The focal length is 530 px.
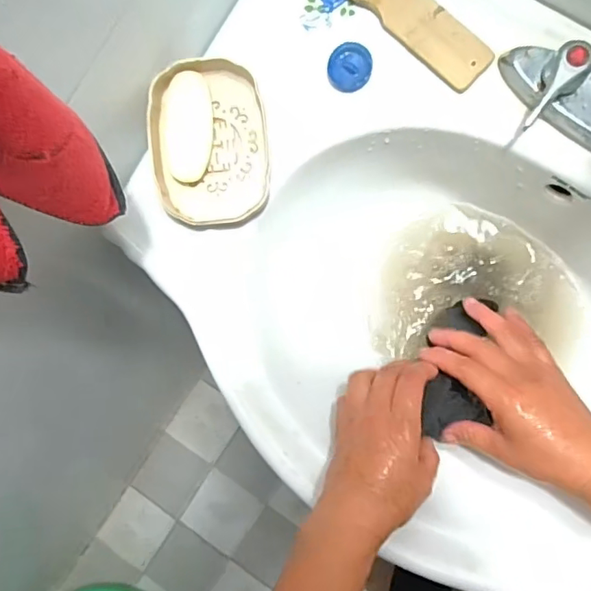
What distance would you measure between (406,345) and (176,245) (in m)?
0.241

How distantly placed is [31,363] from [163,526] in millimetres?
515

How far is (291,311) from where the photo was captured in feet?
1.589

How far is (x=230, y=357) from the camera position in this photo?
457mm

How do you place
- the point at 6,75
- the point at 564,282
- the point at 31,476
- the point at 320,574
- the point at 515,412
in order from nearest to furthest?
1. the point at 6,75
2. the point at 320,574
3. the point at 515,412
4. the point at 564,282
5. the point at 31,476

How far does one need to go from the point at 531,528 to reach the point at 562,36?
39.1 cm

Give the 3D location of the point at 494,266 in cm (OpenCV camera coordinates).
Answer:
(19.2, -2.8, 51.5)

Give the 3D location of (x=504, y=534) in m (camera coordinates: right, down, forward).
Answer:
(0.171, 0.196, 0.439)

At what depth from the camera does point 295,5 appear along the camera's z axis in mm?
451

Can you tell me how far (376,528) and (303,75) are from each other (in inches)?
13.95

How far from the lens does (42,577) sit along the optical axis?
3.946 ft

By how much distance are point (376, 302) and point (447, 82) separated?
0.206 metres

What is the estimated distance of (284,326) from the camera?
478 millimetres

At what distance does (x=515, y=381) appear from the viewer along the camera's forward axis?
0.404 m

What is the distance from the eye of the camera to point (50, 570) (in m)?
1.211

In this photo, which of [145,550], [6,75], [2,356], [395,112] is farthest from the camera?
[145,550]

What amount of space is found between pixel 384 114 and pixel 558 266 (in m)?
0.225

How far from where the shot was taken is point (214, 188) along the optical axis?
1.485 ft

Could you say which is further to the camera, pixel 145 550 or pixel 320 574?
pixel 145 550

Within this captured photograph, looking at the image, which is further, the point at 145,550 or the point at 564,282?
the point at 145,550

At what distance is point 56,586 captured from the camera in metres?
1.221

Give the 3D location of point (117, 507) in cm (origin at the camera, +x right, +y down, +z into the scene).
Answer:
(-41.0, 48.9, 123.3)

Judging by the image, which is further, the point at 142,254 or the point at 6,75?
the point at 142,254
